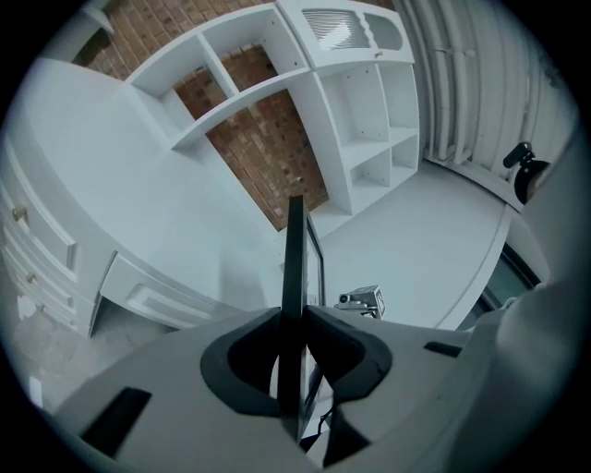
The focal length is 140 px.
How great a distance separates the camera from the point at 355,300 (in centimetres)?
26.5

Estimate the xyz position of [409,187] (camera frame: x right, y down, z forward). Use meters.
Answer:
(1.015, -0.437, 1.002)

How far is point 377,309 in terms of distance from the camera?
22.4cm

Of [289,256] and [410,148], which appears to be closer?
[289,256]

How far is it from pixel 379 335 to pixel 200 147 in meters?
0.713

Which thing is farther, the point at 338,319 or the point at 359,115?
the point at 359,115

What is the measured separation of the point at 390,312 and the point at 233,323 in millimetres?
844

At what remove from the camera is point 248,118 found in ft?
1.718

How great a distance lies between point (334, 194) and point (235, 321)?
0.864 metres

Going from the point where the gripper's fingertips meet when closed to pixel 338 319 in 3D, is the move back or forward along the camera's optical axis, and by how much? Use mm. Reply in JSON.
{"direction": "back", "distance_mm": 31}

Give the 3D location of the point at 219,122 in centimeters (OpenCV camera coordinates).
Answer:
(-33.3, -50.7, 47.1)

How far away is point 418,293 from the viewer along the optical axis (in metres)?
0.585

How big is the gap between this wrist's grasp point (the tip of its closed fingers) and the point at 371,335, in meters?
0.062

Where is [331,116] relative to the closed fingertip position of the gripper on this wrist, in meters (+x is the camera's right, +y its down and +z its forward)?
(0.138, -0.540, 0.344)

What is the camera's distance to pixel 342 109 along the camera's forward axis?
0.569m

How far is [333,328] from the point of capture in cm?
7.2

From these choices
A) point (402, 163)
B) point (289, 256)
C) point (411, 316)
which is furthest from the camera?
point (402, 163)

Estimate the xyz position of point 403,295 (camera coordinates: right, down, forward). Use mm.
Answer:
(595, 320, 627)

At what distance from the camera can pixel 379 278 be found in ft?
2.436

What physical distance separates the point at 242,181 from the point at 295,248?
701 millimetres

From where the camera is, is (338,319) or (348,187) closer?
(338,319)

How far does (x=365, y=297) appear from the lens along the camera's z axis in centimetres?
25.0

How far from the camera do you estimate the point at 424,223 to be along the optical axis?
0.780 meters

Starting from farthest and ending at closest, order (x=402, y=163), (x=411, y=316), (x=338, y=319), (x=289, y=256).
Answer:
(x=402, y=163), (x=411, y=316), (x=289, y=256), (x=338, y=319)

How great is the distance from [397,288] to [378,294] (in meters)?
0.609

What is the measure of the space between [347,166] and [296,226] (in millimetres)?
612

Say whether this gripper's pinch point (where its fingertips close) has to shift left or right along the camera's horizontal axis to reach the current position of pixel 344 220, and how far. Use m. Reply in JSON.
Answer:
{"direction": "right", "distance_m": 0.252}
